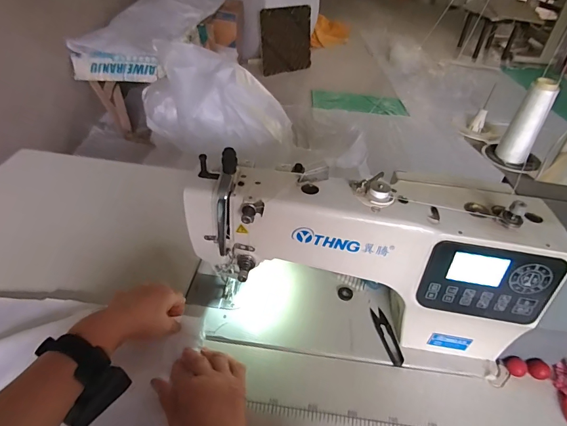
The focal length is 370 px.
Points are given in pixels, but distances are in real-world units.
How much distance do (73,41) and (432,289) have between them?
2319 millimetres

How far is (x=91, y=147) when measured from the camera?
2.425 metres

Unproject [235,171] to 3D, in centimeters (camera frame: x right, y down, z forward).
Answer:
(-6.1, -5.2, 47.7)

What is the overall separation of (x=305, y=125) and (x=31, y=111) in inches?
66.90

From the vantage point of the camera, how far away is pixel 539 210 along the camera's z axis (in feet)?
1.561

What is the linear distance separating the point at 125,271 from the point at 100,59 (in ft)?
6.147

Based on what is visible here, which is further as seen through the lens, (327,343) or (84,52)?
(84,52)

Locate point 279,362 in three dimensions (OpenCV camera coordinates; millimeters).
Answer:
(-6, 207, 518)

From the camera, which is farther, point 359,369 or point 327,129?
point 327,129

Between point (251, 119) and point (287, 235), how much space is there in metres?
1.356

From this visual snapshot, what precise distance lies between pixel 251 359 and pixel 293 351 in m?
0.061

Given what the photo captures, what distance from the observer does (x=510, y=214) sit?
43.0 cm

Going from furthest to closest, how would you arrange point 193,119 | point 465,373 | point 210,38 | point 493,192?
point 210,38
point 193,119
point 465,373
point 493,192

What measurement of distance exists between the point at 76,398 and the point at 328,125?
105.10 inches

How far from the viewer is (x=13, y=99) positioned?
6.005 feet

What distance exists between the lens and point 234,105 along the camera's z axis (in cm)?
172.5

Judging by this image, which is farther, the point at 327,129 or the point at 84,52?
the point at 327,129

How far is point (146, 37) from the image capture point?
229.0cm

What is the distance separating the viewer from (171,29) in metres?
2.334

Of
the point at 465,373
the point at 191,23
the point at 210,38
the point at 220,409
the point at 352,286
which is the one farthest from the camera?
the point at 210,38

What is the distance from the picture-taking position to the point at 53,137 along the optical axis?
87.64 inches

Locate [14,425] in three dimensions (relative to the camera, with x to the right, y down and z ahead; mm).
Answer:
(-227, 179, 314)

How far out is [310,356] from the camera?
521mm
